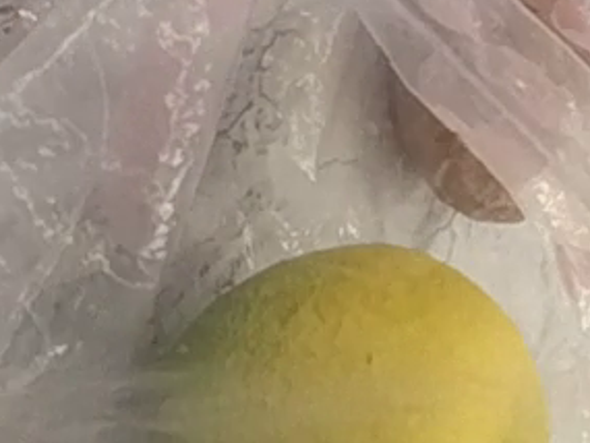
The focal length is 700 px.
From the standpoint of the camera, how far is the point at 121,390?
120mm

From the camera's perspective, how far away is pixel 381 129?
183mm

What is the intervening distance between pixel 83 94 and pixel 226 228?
4.1 cm

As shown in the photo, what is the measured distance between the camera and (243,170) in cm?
15.2

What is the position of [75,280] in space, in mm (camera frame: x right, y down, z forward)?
(-39, 11, 121)

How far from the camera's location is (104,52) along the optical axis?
131 millimetres

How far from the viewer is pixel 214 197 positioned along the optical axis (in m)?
0.145

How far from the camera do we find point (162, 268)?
13.3 centimetres

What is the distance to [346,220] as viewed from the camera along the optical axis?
6.66 inches

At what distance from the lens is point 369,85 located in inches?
7.20

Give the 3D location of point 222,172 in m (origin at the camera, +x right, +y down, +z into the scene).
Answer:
(-0.015, -0.010, 0.148)

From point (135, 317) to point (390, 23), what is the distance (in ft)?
0.371

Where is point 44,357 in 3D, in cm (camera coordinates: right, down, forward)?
(-4.3, 2.4, 11.5)

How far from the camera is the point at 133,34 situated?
0.136 m

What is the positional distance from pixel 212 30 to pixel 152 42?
0.056 ft

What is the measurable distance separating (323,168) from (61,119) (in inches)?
2.68
